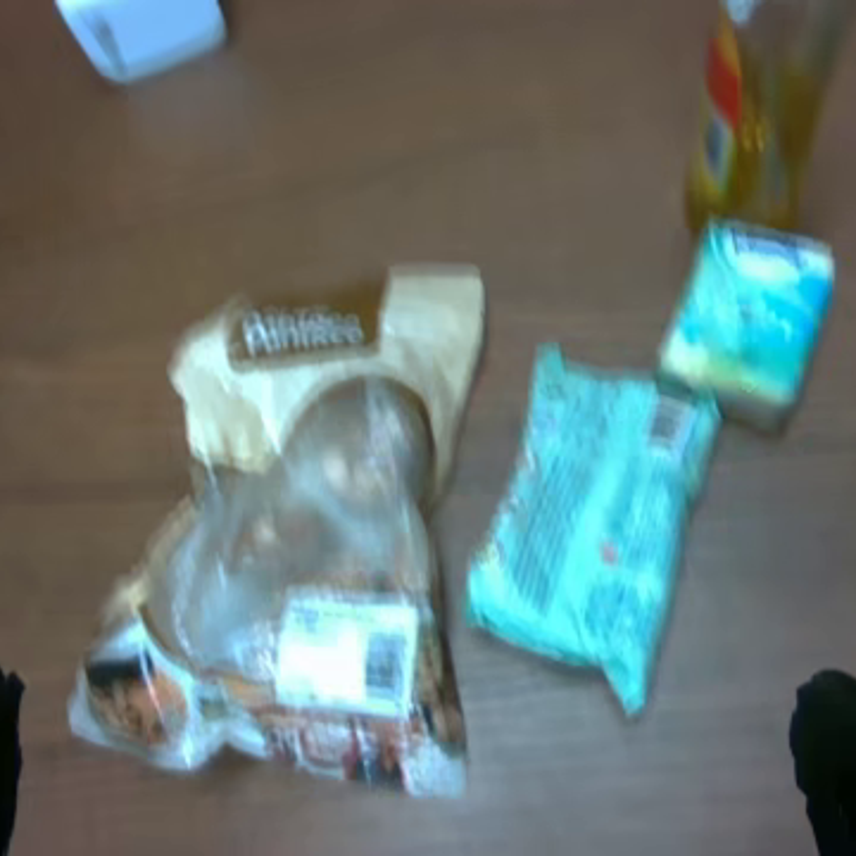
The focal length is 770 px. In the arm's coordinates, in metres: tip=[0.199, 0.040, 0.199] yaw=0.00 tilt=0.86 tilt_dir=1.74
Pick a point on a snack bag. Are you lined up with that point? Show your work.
Snack bag: at (272, 650)
Spot straight below the gripper: (537, 747)
Error right in the picture ≈ -0.093 m
Error up in the picture ≈ 0.032 m
Picture right, in the arm's axes = (cos(yaw), sin(yaw)) = (cos(0.00), sin(0.00)) = (1.000, 0.000)
Picture up, in the arm's axes = (-sin(yaw), cos(yaw)) = (0.000, 1.000)
Move = error right × picture right + error up × picture up = -0.093 × (1.000, 0.000) + 0.032 × (0.000, 1.000) = (-0.093, 0.032) m
New position = tip + move = (0.199, 0.040) + (-0.093, 0.032) = (0.106, 0.072) m
Length of the move = √((-0.093)² + 0.032²) = 0.098 m
Lined up (within 0.02 m)? 0.098 ≥ 0.02, so no
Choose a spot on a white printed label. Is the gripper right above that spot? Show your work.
White printed label: at (345, 664)
Spot straight below the gripper: (537, 747)
Error right in the picture ≈ -0.066 m
Error up in the picture ≈ 0.027 m
Picture right, in the arm's axes = (cos(yaw), sin(yaw)) = (cos(0.00), sin(0.00)) = (1.000, 0.000)
Picture up, in the arm's axes = (-sin(yaw), cos(yaw)) = (0.000, 1.000)
Move = error right × picture right + error up × picture up = -0.066 × (1.000, 0.000) + 0.027 × (0.000, 1.000) = (-0.066, 0.027) m
New position = tip + move = (0.199, 0.040) + (-0.066, 0.027) = (0.133, 0.067) m
Length of the move = √((-0.066)² + 0.027²) = 0.071 m
Lined up (within 0.02 m)? 0.071 ≥ 0.02, so no
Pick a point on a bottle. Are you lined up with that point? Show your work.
Bottle: at (778, 36)
Spot straight below the gripper: (537, 747)
Error right in the picture ≈ 0.097 m
Error up in the picture ≈ 0.214 m
Picture right, in the arm's axes = (cos(yaw), sin(yaw)) = (cos(0.00), sin(0.00)) = (1.000, 0.000)
Picture up, in the arm's axes = (-sin(yaw), cos(yaw)) = (0.000, 1.000)
Move = error right × picture right + error up × picture up = 0.097 × (1.000, 0.000) + 0.214 × (0.000, 1.000) = (0.097, 0.214) m
New position = tip + move = (0.199, 0.040) + (0.097, 0.214) = (0.296, 0.254) m
Length of the move = √(0.097² + 0.214²) = 0.235 m
Lined up (within 0.02 m)? 0.235 ≥ 0.02, so no
